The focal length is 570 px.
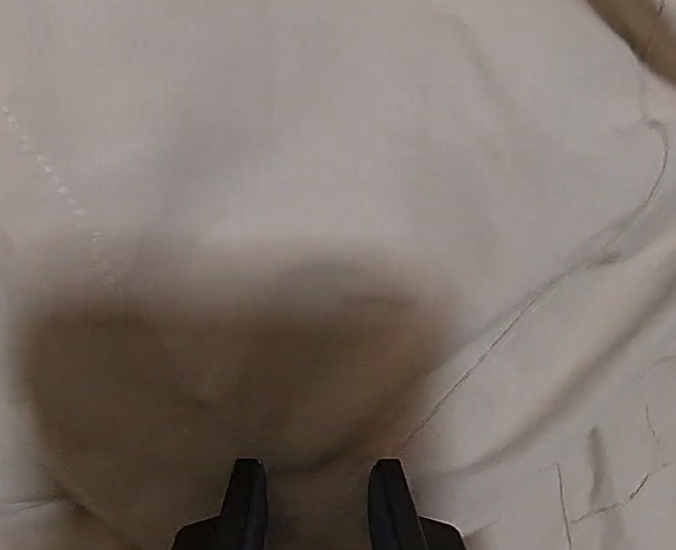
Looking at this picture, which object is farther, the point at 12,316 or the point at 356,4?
the point at 356,4

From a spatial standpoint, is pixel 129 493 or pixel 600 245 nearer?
pixel 129 493

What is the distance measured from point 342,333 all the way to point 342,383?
0.036ft

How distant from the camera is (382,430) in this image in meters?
0.12

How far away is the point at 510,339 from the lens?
135 mm

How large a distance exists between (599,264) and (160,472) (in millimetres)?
124

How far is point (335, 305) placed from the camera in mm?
124

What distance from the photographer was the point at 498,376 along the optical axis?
132 mm

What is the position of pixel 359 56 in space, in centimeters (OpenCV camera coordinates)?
(0.6, -5.6, 13.7)

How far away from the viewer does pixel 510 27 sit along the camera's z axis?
0.469 ft

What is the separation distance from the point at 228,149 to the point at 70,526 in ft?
0.32

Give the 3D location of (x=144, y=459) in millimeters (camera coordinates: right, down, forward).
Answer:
(-44, 41, 118)

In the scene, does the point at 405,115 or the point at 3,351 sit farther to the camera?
the point at 405,115

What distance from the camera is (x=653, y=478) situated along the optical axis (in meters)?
0.16

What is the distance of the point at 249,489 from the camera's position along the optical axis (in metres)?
0.10

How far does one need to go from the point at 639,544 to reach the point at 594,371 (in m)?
0.07

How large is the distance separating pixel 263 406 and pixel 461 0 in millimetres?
121

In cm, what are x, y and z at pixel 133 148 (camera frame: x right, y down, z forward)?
(-4.6, -2.9, 11.9)

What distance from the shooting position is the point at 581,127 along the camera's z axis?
138mm

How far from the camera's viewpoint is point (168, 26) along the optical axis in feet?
0.41

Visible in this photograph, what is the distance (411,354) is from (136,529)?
0.08m
